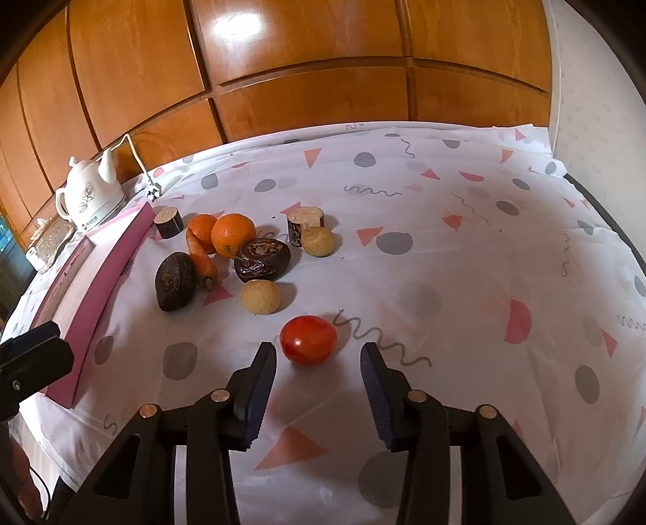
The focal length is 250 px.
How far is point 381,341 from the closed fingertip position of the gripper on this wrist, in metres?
0.038

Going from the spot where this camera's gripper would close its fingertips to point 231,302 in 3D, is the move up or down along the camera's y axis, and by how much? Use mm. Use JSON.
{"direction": "up", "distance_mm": 20}

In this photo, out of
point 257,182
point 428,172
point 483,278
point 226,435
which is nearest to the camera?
point 226,435

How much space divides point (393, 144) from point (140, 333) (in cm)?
36.9

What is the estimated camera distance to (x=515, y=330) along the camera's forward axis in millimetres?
121

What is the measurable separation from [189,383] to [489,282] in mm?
219

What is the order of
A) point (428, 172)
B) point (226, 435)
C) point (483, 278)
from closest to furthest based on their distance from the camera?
point (226, 435) → point (483, 278) → point (428, 172)

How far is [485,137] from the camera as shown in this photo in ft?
1.098

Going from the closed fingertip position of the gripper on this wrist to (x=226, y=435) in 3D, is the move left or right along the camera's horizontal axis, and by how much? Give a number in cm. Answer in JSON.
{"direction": "left", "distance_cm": 2.8}

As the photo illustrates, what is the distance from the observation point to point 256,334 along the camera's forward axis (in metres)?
0.157

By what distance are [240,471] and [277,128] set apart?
0.524 meters

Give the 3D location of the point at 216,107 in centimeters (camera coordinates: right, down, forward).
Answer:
(-20.9, -36.2, 39.1)

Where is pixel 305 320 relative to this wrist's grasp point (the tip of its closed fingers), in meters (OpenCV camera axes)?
(-0.008, -0.016, 0.005)

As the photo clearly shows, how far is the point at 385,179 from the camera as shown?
0.916ft

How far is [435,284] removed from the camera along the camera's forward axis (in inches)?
6.36

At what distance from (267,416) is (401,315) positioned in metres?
0.100

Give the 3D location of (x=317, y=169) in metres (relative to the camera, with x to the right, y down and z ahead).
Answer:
(0.000, -0.153, 0.316)

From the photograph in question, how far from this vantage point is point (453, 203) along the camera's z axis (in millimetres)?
229

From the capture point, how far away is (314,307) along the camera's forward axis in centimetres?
16.6

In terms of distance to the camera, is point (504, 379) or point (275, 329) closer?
point (504, 379)

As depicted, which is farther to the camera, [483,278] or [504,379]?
[483,278]

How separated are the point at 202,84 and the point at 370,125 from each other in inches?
13.74

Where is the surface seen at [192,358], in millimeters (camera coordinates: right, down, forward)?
(-84, 52, 147)

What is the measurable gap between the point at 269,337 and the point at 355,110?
447mm

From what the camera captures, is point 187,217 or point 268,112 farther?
point 268,112

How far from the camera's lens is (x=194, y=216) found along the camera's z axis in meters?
0.295

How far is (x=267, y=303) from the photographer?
0.519 feet
